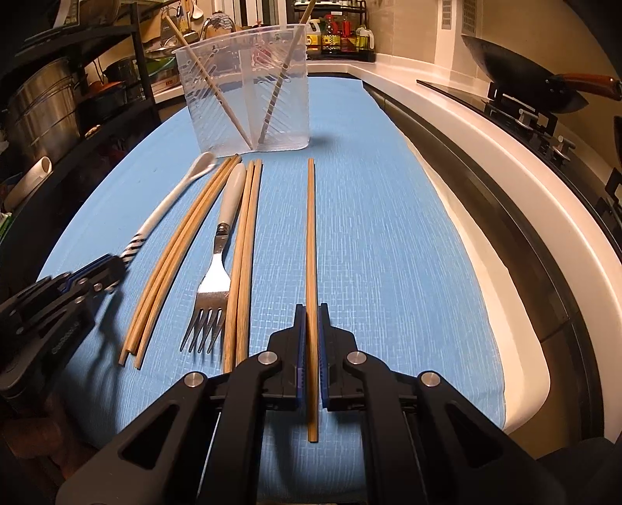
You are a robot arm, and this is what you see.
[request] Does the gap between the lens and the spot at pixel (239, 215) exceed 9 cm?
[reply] yes
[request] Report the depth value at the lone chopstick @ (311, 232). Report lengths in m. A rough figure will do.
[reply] 0.17 m
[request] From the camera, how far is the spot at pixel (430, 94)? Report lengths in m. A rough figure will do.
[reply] 0.32 m
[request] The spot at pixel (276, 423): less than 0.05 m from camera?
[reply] no
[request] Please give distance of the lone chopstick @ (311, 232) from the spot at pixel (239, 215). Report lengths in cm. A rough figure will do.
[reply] 6 cm
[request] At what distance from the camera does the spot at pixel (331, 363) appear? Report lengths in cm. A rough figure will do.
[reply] 8 cm
